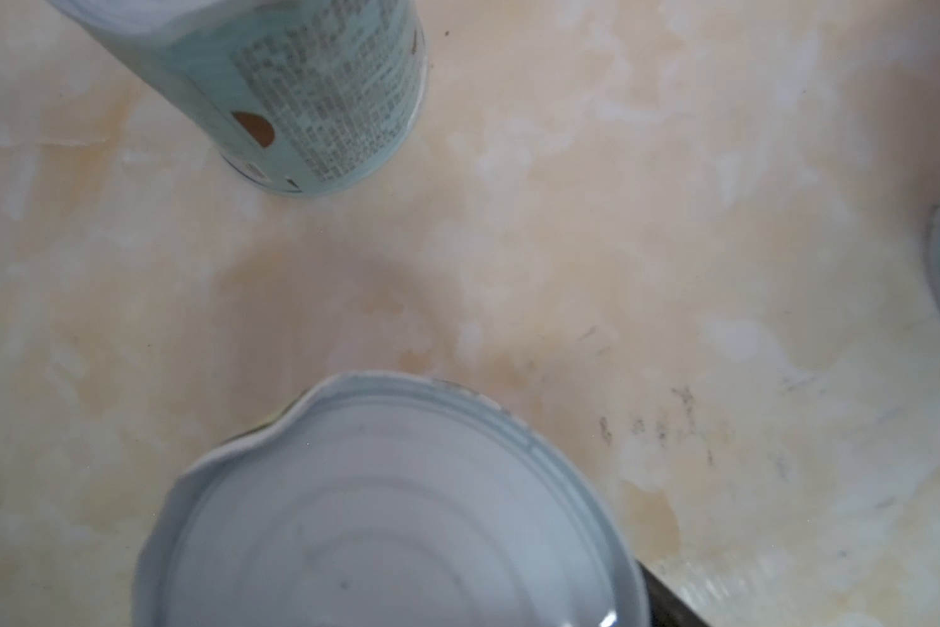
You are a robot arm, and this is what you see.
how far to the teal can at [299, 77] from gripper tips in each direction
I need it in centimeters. Move 2.3 cm to the left, 9.3 cm up and 4.0 cm forward.
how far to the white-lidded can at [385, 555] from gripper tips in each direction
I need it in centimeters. Move 0.4 cm to the left, 3.5 cm up and 2.1 cm back.
